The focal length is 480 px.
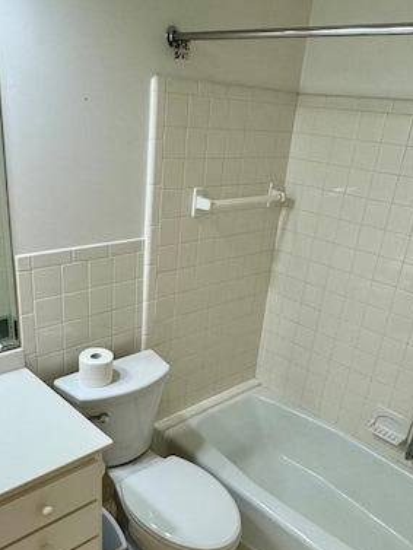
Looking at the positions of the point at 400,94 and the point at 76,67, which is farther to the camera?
the point at 400,94

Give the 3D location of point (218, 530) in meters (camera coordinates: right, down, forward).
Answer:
(0.03, 0.81, 1.42)

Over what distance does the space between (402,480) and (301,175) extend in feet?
4.37

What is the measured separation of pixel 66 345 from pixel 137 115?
779 mm

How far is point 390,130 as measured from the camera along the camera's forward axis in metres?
1.90

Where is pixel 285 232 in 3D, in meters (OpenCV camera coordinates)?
(0.35, -0.16, 2.26)

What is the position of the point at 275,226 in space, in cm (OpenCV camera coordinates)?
(30, -19, 226)

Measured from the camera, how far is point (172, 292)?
1.90 m

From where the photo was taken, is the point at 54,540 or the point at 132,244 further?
the point at 132,244

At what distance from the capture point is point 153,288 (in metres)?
1.82

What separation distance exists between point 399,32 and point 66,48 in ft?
2.79

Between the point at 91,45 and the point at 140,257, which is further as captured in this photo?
the point at 140,257

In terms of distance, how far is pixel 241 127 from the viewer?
1.93 metres

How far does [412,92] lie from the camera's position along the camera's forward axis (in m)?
1.84

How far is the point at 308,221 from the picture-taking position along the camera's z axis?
2.17 m

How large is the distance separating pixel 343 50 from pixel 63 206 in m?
1.24

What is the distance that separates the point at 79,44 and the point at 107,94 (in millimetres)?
146

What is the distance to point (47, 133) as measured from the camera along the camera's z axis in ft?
4.69

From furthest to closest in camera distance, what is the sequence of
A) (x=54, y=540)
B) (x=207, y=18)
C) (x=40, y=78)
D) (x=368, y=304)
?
(x=368, y=304) → (x=207, y=18) → (x=40, y=78) → (x=54, y=540)

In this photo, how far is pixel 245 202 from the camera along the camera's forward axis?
1.95 m

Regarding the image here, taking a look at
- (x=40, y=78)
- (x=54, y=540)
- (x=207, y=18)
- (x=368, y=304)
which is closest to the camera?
(x=54, y=540)

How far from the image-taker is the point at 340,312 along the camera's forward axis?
2110mm

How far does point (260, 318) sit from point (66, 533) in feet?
4.72
